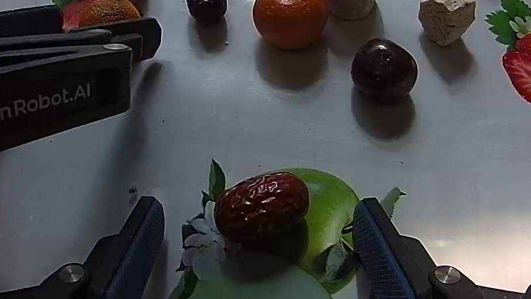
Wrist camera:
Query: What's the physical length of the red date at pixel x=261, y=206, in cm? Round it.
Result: Around 3 cm.
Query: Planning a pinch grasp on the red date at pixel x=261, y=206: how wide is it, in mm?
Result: Around 21 mm.
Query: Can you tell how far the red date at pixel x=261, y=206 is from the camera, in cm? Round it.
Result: Around 11 cm.
